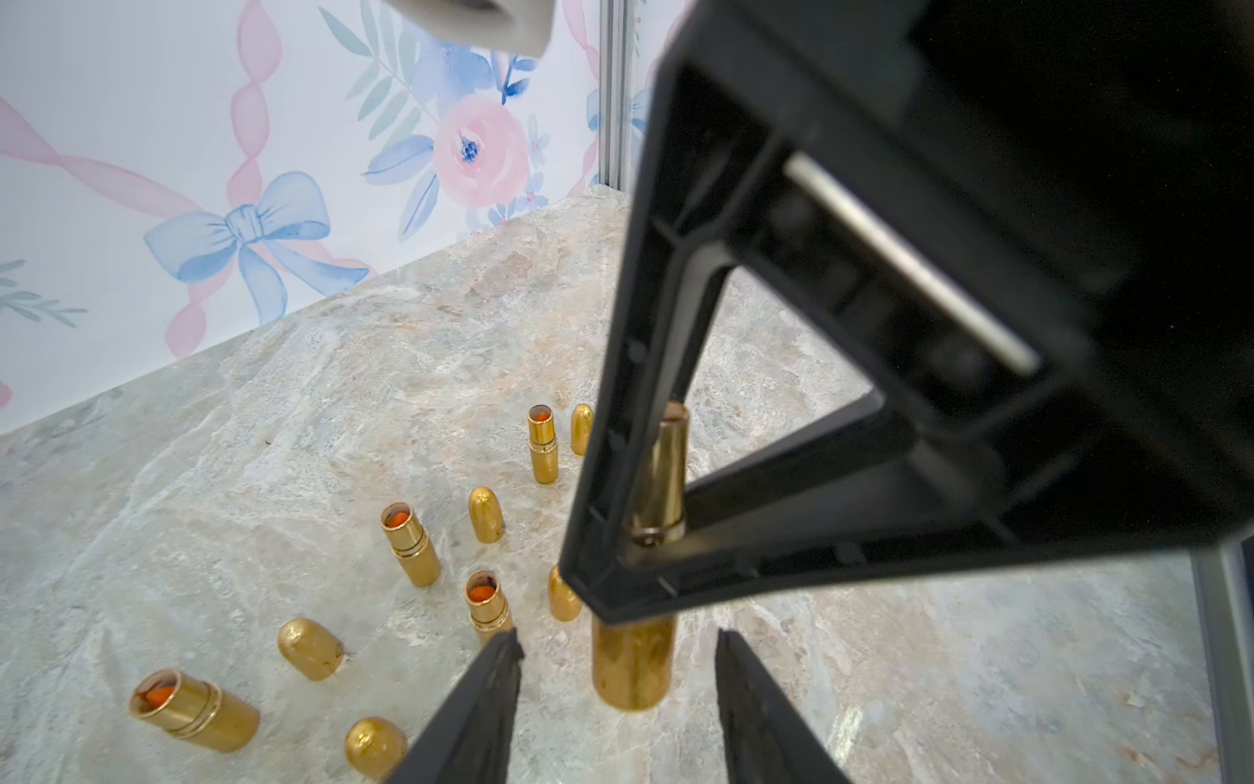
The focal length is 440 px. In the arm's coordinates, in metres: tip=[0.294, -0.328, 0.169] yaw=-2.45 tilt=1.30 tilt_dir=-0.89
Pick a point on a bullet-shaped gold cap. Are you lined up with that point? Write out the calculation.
Bullet-shaped gold cap: at (311, 649)
Where the gripper would land if lowered straight down: (618, 645)
Offset right in the image: about -0.149 m
Offset up in the image: about 0.046 m
Image right, in the arm's axes = (cos(yaw), sin(yaw)) = (cos(-2.45), sin(-2.45)) = (-0.770, -0.638)
Image up, in the arm's axes = (-sin(yaw), cos(yaw)) = (0.638, -0.770)
Move = offset right * image right + offset up * image up = -0.149 * (-0.770, -0.638) + 0.046 * (0.638, -0.770) = (0.144, 0.060) m
New position = tip + move = (0.294, -0.328) + (0.144, 0.060) = (0.438, -0.268) m
Length of the move = sqrt(0.144^2 + 0.060^2) = 0.156 m
Lined up (within 0.02 m)? 0.156 >= 0.02, so no
